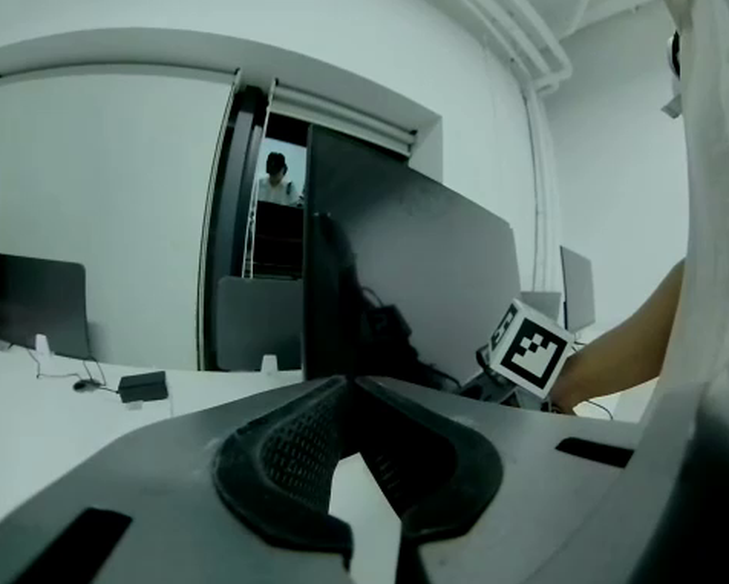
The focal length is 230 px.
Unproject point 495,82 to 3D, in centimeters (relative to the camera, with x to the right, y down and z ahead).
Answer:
(95.5, -141.4, 111.7)

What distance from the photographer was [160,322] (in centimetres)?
60.4

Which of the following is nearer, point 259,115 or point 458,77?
point 259,115

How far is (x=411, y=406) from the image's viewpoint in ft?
0.274

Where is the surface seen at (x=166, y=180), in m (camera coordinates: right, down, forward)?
(-0.641, -0.348, 0.540)

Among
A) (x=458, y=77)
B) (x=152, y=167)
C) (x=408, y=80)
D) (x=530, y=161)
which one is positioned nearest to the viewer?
(x=152, y=167)

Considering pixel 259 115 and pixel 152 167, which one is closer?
pixel 152 167

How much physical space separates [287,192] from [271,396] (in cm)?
104.6

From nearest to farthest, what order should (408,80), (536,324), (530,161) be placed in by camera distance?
(536,324) → (408,80) → (530,161)

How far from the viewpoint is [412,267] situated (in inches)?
11.49

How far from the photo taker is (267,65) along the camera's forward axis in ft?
1.827

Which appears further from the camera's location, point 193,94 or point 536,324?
point 193,94

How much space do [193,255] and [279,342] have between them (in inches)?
16.48

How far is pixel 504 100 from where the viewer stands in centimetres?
117.8

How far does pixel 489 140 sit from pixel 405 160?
0.537 metres

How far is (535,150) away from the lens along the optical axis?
136.4 cm

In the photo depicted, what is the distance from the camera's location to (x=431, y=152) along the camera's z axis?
0.941 m

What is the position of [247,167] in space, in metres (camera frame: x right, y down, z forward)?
(-0.453, -0.477, 0.750)

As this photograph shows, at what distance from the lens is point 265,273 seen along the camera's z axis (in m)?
0.979

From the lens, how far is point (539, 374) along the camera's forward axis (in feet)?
0.686

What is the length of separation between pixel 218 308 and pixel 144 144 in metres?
0.630

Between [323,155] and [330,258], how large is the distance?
0.108 meters

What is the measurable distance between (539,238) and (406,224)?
167.3 centimetres
